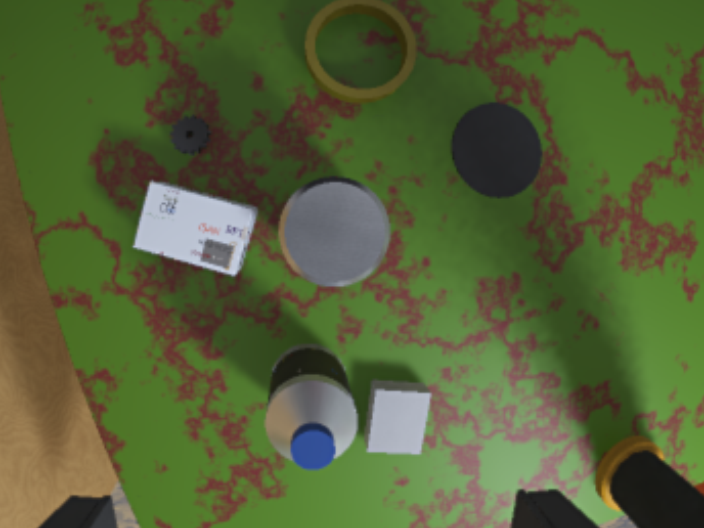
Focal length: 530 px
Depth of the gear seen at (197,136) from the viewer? Roughly 418 millimetres
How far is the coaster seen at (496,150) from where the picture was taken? Roughly 456 millimetres
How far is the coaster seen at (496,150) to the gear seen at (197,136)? Roughly 258 millimetres
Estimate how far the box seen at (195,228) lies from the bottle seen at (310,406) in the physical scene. Roughly 161 millimetres
